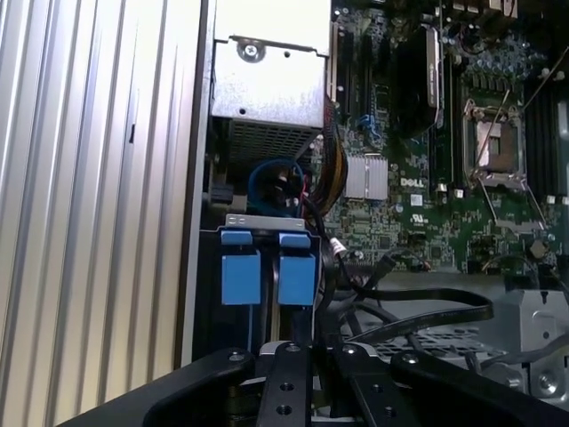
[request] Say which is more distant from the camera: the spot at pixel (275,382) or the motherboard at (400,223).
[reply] The motherboard at (400,223).
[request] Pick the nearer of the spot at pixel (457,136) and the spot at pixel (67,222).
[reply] The spot at pixel (67,222).
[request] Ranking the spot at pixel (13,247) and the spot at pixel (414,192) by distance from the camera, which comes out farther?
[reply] The spot at pixel (414,192).
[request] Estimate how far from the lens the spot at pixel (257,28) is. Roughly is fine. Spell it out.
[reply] Nineteen centimetres.
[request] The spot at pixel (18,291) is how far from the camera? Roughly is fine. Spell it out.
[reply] Thirty centimetres.
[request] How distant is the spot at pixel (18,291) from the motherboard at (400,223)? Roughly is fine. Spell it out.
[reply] Thirty-six centimetres.
